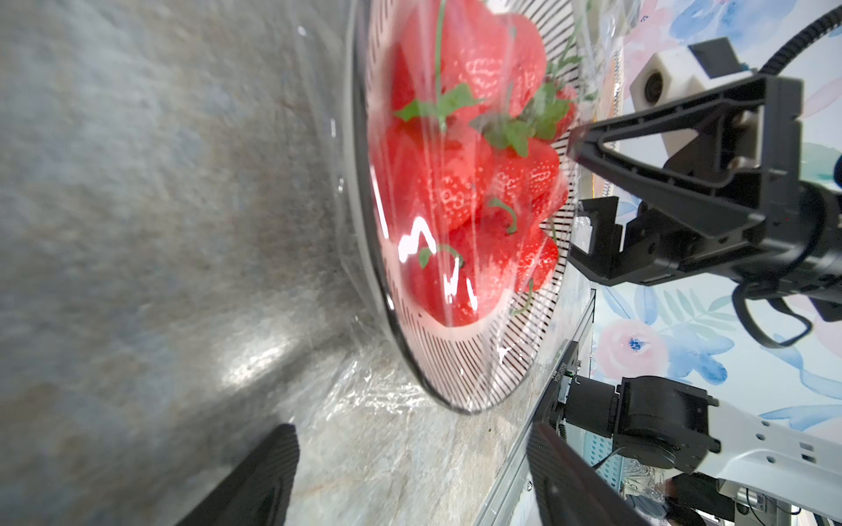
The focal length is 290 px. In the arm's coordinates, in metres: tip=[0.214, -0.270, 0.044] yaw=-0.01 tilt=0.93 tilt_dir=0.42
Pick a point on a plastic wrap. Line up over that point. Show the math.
Plastic wrap: pixel (377, 391)
Spot straight below the gripper: (352, 399)
Error right in the picture ~ 0.014 m
Error up in the picture ~ -0.003 m
Picture right, in the arm's axes = (cos(yaw), sin(yaw)) = (cos(-0.01), sin(-0.01)) = (1.000, -0.010)
Picture up, in the arm's axes = (-sin(yaw), cos(yaw)) = (0.010, 1.000)
Move = error right * picture right + error up * picture up = 0.014 * (1.000, -0.010) + (-0.003) * (0.010, 1.000) = (0.014, -0.003) m
Target = tip + move = (0.214, -0.270) + (0.014, -0.003) = (0.228, -0.273) m
Distance to move = sqrt(0.014**2 + (-0.003)**2) = 0.014 m
Lined up already (within 0.02 m)? 0.014 < 0.02, so yes
